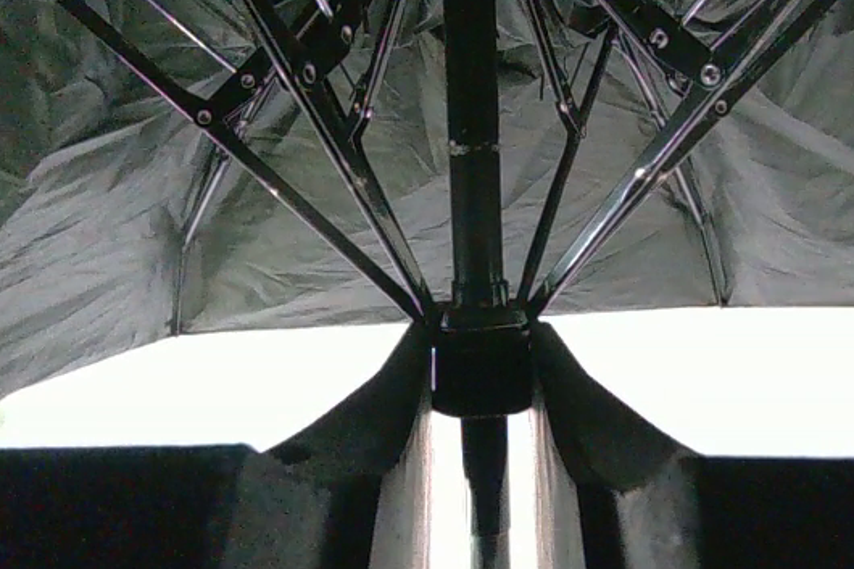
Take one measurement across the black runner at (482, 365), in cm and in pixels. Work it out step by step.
Actual span ≈ 1.7 cm
Endpoints: (482, 332), (482, 415)
Span in pixels = 415 − 332 = 83 px
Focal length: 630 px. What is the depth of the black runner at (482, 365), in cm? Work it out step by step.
Depth = focal length × actual span ÷ span in pixels = 630 × 1.7 ÷ 83 = 12.9 cm
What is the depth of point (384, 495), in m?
0.070
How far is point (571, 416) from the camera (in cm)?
9.0
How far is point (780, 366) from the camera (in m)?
0.721
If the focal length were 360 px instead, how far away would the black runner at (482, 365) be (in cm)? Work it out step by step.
Depth = focal length × actual span ÷ span in pixels = 360 × 1.7 ÷ 83 = 7.4 cm
